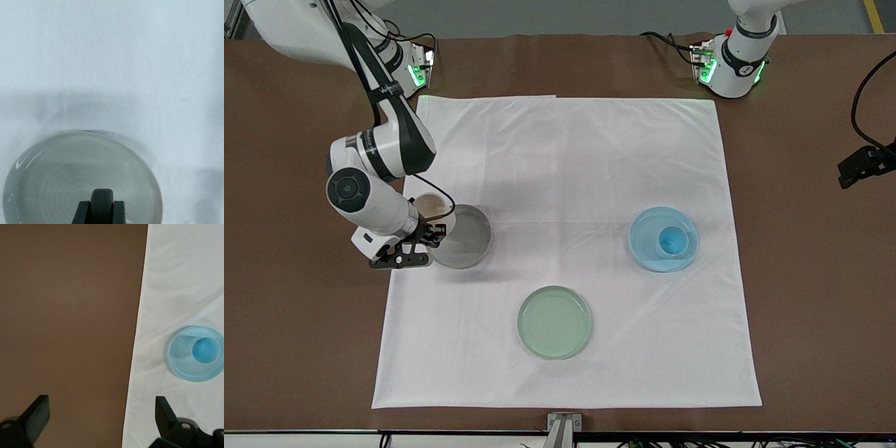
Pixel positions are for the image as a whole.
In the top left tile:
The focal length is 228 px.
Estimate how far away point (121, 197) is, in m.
0.270
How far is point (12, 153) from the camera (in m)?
0.273
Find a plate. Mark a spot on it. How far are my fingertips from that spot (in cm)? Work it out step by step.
Where the fingertips would meet: pixel (101, 213), depth ≈ 16.4 cm
Plate: pixel (44, 189), depth ≈ 27.4 cm
Ahead = object depth - fingertip depth = 27.4 - 16.4 = 11.0 cm
Right of the fingertips ≈ -7.6 cm
Down from the fingertips ≈ 1.1 cm
Distance = √(ahead² + right² + down²) = √(11.0² + (-7.6)² + 1.1²) = 13.4 cm
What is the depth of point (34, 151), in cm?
26.5
